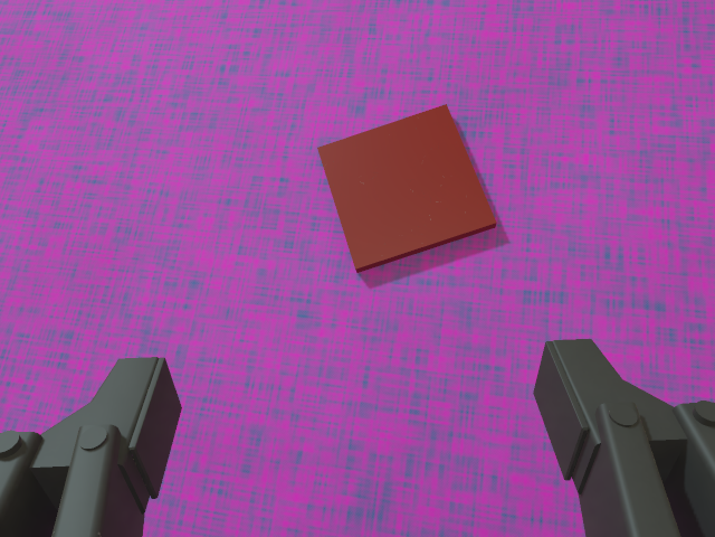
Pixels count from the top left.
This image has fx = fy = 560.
**Question:** how far away is the point at (325, 468) from the tile near (404, 188)
(A) 9.2 centimetres
(B) 16.2 centimetres
**Answer:** A

**Question:** Which object, the point at (5, 94) or the point at (325, 468), has more distance to the camera?
(A) the point at (325, 468)
(B) the point at (5, 94)
**Answer:** B

**Question:** Please determine whether the point at (442, 387) is closer to the camera than the point at (141, 237).
(A) Yes
(B) No
**Answer:** A

